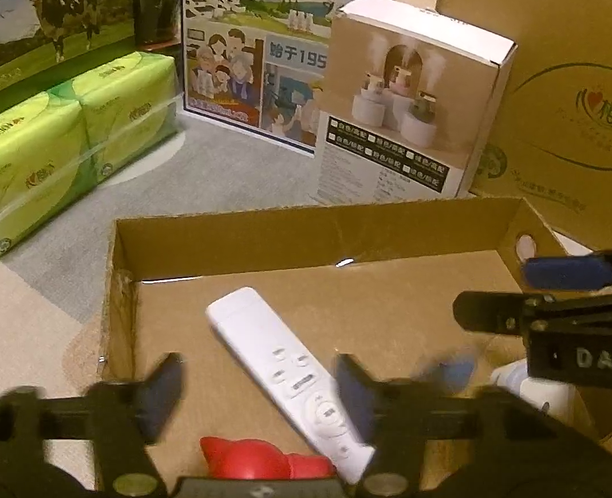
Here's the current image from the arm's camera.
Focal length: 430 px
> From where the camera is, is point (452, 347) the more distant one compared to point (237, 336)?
Yes.
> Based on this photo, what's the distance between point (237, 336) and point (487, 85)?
9.2 inches.
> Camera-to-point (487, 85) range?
10.1 inches.
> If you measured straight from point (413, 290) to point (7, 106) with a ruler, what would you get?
15.2 inches.
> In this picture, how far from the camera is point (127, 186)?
15.2 inches.
